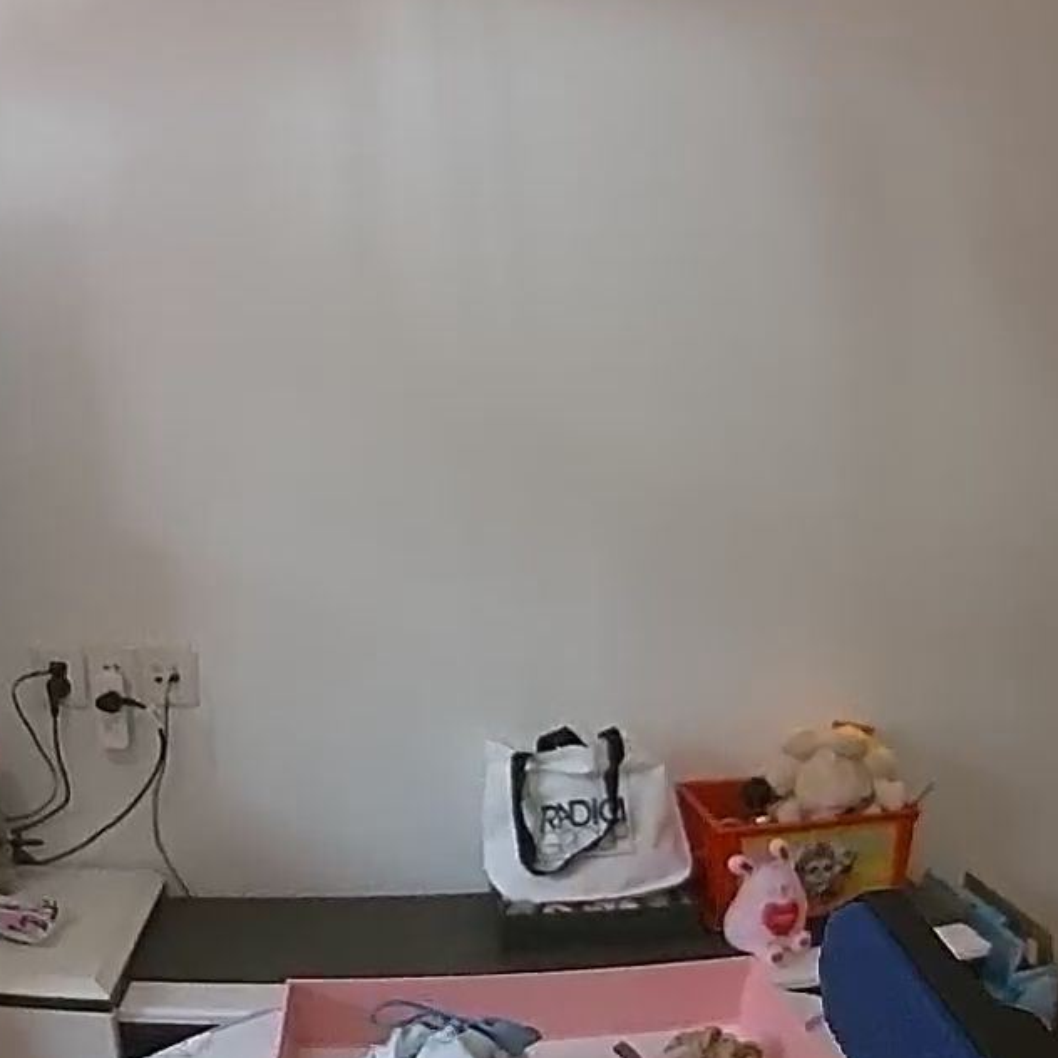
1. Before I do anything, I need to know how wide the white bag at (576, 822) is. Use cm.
about 29.2 cm
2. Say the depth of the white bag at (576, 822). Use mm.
about 1472 mm
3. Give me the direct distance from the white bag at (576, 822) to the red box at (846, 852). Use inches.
about 16.0 in
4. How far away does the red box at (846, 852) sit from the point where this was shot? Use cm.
about 141.5 cm
